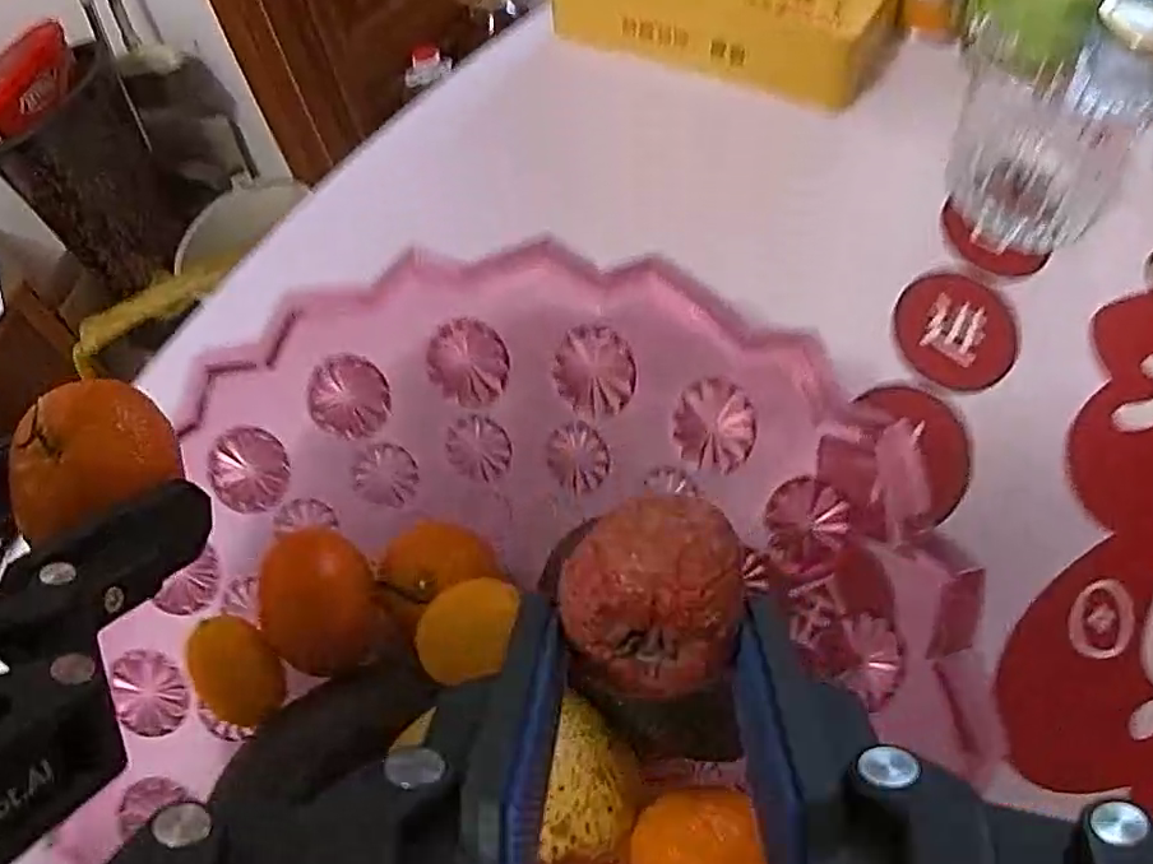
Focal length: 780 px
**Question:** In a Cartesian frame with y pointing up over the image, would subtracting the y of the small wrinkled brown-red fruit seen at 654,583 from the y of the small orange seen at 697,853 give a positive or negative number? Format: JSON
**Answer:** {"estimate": "negative"}

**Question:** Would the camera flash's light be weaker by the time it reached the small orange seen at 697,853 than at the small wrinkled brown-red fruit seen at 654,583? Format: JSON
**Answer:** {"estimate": "yes"}

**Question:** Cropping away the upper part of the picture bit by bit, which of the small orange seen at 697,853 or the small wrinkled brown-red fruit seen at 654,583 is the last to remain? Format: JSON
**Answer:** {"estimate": "the small orange"}

